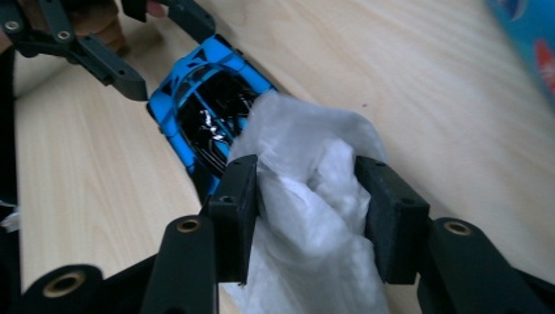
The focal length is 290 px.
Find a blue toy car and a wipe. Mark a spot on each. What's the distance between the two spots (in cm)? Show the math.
Blue toy car: pixel (208, 90), depth: about 16.4 cm
Wipe: pixel (313, 272), depth: about 8.0 cm
Difference in the image plane: about 8.6 cm
Depth difference = 16.4 - 8.0 = 8.4 cm
Total distance = sqrt(difference in the image plane^2 + depth difference^2) = sqrt(8.6^2 + 8.4^2) = 12.0 cm
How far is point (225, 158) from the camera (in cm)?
13.9
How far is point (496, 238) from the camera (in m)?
0.10
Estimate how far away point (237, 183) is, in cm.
8.0
